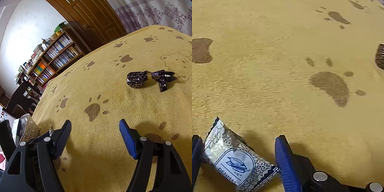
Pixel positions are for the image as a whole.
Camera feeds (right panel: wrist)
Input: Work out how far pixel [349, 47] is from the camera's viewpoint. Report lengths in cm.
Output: The camera is 25.5 centimetres from pixel [349, 47].
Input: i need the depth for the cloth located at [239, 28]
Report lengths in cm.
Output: Somewhere near 21.8 centimetres.
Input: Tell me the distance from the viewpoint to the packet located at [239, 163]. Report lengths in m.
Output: That's 0.102 metres.
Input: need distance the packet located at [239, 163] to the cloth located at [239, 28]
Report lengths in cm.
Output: 17.0 centimetres or so.
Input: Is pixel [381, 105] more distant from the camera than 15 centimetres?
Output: Yes
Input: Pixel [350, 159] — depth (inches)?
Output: Somewhere near 5.7 inches.
